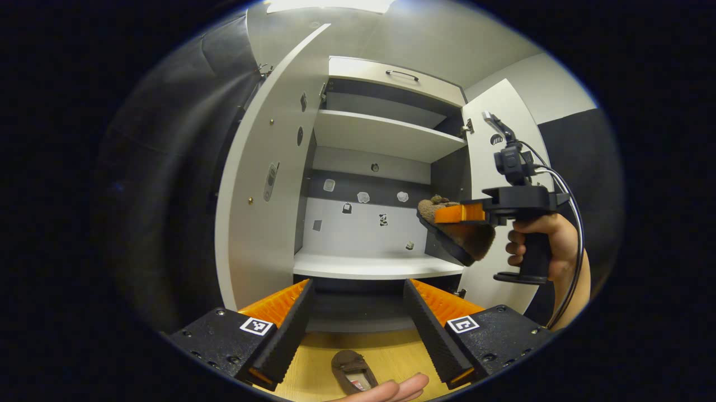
What depth does the camera see the surface at 255,319 at?
About 6.2cm.
Let me know the depth of the surface at 264,153.
About 15.8cm.
what is distance of the surface at 406,194 to the camera
About 65.8cm.
